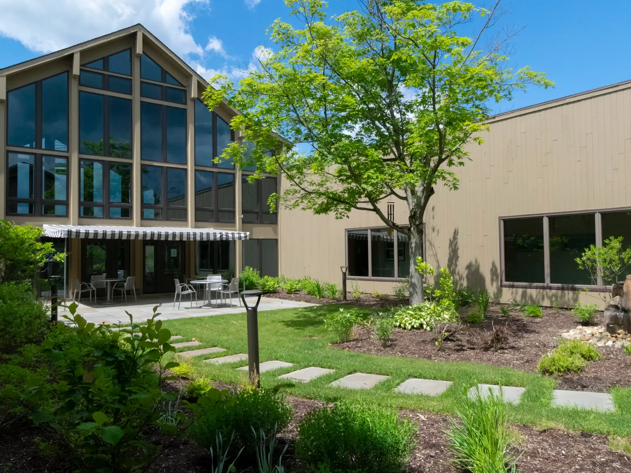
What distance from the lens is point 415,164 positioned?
8.35 metres

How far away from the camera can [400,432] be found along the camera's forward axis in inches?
109

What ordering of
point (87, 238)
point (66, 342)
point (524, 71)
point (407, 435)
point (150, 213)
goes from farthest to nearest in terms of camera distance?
point (150, 213), point (87, 238), point (524, 71), point (66, 342), point (407, 435)

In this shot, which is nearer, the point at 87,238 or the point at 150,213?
the point at 87,238

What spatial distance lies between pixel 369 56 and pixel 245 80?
8.23ft

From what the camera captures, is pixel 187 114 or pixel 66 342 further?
pixel 187 114

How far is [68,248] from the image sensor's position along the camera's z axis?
1515cm

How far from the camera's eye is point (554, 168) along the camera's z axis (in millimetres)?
10265

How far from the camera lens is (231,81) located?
9.32 meters

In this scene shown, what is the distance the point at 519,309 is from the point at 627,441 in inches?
298

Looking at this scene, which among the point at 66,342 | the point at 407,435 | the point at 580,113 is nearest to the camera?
the point at 407,435

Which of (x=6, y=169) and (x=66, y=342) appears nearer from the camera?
(x=66, y=342)

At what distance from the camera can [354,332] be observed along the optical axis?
8240 mm

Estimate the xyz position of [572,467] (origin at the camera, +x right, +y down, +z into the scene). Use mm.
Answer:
(1576, 1414, 2801)

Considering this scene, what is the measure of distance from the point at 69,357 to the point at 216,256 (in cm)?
1556

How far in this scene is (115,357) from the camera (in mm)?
2389

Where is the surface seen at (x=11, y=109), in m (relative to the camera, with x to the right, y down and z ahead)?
(-9.08, -3.81, 14.20)

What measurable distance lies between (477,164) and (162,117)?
36.3 feet

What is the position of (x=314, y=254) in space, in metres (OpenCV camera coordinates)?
(-0.01, 0.63, 16.70)

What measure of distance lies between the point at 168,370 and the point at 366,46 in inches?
277

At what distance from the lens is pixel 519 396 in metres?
4.51

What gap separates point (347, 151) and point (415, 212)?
6.71ft

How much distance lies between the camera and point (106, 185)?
15488 millimetres
